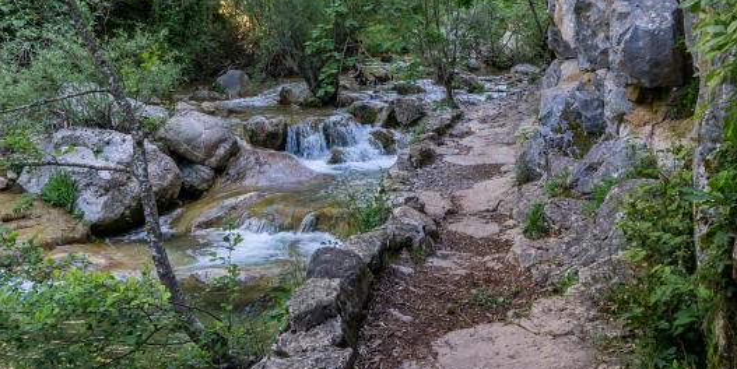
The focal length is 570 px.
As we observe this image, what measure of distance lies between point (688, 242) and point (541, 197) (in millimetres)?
3359

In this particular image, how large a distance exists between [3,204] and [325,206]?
5336 mm

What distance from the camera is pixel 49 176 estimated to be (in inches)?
386

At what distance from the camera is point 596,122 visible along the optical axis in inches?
291

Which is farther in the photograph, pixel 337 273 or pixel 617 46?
pixel 617 46

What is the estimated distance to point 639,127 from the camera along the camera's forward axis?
19.3 ft

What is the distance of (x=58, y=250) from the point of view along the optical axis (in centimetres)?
817

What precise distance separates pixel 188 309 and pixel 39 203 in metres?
6.86

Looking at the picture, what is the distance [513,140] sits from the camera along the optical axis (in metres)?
10.7

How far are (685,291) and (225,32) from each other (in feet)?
58.5

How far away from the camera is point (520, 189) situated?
738 cm

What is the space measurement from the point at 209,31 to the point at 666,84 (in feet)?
50.3

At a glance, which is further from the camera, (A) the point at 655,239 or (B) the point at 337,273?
(B) the point at 337,273

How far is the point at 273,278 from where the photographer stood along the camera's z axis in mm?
6949

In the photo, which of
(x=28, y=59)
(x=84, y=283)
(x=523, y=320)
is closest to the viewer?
(x=84, y=283)

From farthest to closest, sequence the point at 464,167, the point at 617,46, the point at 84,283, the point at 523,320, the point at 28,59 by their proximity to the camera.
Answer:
the point at 28,59 → the point at 464,167 → the point at 617,46 → the point at 523,320 → the point at 84,283

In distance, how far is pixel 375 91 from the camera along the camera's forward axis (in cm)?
1766

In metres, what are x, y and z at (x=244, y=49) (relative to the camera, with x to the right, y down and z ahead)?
(-4.19, -4.56, 19.21)

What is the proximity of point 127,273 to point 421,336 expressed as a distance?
4.48m

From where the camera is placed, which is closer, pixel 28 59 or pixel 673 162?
pixel 673 162

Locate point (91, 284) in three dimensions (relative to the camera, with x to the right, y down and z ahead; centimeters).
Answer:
(-160, 57, 338)

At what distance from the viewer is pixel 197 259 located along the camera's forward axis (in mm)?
7999

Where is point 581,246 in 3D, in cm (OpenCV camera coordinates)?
(186, 54, 503)
